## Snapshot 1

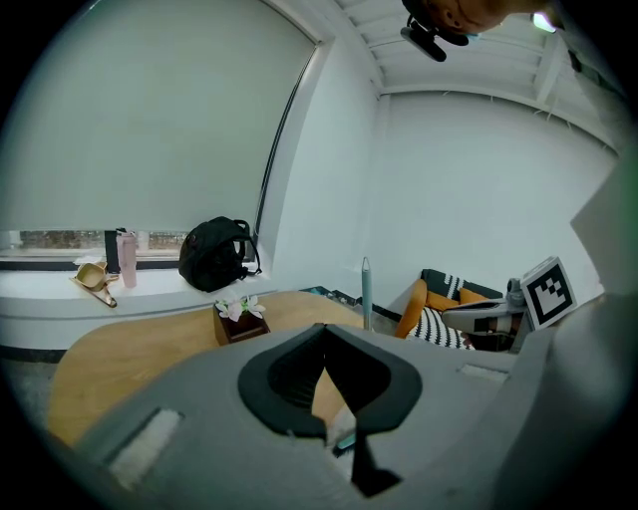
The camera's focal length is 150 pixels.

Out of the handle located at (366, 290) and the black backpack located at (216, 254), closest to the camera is the handle.
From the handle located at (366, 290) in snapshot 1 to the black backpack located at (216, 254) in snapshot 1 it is 67 centimeters.
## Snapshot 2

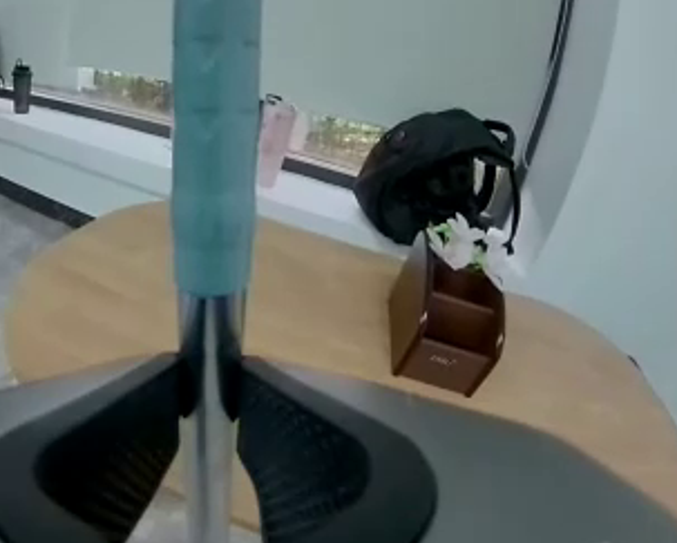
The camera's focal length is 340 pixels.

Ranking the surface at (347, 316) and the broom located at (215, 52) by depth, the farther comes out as the surface at (347, 316).
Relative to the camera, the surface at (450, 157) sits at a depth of 77 centimeters.
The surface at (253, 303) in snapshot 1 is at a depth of 36 centimeters.
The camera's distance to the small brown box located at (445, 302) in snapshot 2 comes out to 41 centimeters.
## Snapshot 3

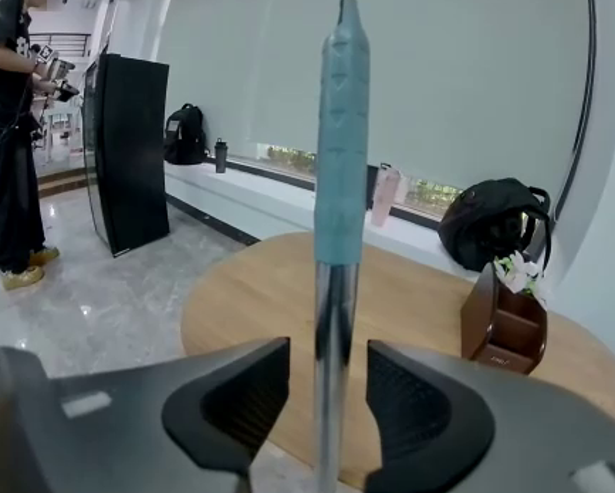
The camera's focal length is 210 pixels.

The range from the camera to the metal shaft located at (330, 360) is 9 centimeters.
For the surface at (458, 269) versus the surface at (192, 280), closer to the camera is the surface at (458, 269).
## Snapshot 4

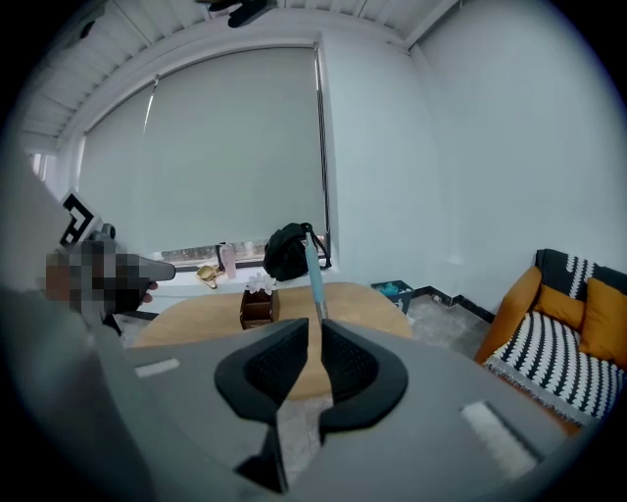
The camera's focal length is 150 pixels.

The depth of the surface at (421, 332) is 82 centimeters.
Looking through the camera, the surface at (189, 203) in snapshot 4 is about 94 centimeters away.
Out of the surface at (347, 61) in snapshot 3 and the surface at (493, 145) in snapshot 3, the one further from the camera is the surface at (493, 145) in snapshot 3.
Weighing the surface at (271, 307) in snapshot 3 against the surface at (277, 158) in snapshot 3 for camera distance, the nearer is the surface at (271, 307) in snapshot 3.
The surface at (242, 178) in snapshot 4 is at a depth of 98 centimeters.
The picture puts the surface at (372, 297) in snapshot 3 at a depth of 39 centimeters.
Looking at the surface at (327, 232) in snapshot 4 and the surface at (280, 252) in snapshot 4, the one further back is the surface at (327, 232) in snapshot 4.
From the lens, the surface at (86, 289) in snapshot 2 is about 32 centimeters away.
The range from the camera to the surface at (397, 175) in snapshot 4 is 92 centimeters.
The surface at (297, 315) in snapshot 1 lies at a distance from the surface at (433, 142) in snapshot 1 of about 194 centimeters.
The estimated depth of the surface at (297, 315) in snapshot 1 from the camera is 56 centimeters.
